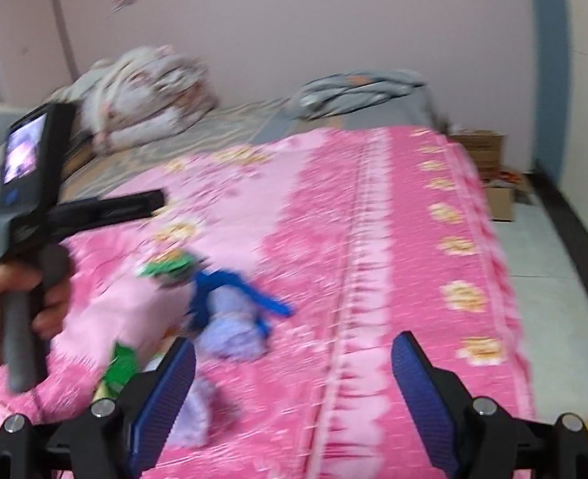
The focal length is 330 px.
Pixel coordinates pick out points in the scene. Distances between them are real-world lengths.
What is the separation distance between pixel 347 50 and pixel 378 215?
1374mm

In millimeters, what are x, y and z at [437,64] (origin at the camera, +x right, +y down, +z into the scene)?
(711, -878, 1385)

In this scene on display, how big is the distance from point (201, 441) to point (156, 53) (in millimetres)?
1793

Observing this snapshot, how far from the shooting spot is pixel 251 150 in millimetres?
881

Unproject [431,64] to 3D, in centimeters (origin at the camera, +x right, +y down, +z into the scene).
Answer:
(68.1, -88.0, 139.3)

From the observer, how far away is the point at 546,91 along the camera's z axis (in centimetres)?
113.8

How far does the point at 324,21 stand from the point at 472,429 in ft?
5.87

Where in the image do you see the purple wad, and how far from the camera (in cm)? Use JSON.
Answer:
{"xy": [233, 336], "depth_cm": 29.3}

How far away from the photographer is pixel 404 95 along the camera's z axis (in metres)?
1.26

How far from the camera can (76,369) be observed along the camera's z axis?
32.6 cm

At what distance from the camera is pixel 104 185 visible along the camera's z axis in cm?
115.1

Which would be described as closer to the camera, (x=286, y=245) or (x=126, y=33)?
(x=286, y=245)

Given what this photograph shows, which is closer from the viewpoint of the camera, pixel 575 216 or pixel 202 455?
pixel 202 455

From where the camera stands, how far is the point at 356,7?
133.4cm

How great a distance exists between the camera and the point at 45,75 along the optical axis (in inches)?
66.60

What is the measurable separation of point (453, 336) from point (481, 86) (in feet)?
5.22

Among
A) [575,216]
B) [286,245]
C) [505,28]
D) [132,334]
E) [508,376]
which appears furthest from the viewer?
[505,28]

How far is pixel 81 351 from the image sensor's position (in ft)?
1.16
